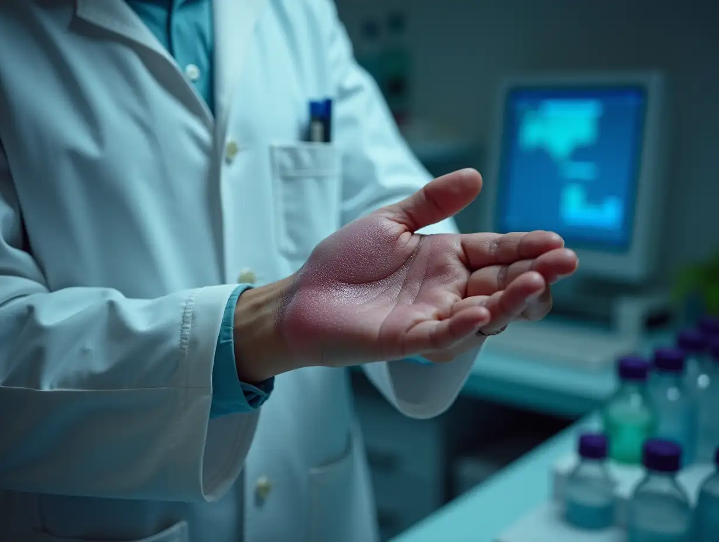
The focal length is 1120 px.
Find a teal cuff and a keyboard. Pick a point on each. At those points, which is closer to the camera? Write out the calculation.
Teal cuff: at (227, 371), depth ~ 97.7 cm
Keyboard: at (562, 344), depth ~ 167.8 cm
Compare the depths: 97.7 < 167.8
Answer: teal cuff
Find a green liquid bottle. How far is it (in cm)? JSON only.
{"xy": [629, 412], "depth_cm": 120.1}
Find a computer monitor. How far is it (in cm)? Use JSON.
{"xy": [583, 166], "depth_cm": 176.8}
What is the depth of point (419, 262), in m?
0.960
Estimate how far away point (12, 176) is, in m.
1.024
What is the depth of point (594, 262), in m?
1.784
